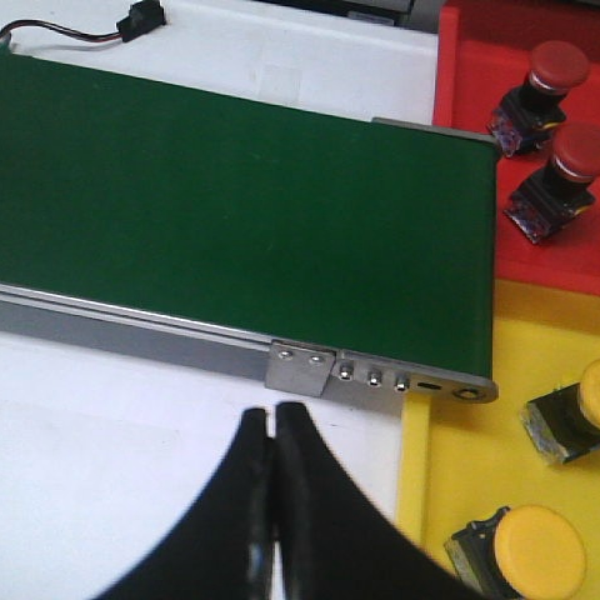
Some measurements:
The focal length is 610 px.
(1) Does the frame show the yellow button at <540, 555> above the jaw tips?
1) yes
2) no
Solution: 2
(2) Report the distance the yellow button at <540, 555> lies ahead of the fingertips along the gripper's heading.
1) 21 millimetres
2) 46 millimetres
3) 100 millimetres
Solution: 3
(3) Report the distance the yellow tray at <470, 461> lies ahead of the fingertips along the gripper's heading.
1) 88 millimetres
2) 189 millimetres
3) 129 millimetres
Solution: 2
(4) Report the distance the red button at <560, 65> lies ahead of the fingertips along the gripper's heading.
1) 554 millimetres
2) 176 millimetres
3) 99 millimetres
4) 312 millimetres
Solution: 4
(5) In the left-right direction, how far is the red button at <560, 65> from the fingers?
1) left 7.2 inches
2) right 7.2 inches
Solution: 2
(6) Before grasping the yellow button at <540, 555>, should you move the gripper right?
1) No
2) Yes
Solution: 2
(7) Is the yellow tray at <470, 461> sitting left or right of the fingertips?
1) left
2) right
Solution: 2
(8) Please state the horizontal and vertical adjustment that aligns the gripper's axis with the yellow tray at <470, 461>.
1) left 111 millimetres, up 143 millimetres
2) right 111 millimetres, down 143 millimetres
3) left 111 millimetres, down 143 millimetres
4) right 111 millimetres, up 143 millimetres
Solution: 2
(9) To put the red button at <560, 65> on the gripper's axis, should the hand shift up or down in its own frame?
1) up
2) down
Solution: 1
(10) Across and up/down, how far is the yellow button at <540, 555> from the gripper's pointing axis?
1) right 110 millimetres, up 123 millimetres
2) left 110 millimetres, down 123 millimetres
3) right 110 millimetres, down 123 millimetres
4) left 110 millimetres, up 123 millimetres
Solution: 3
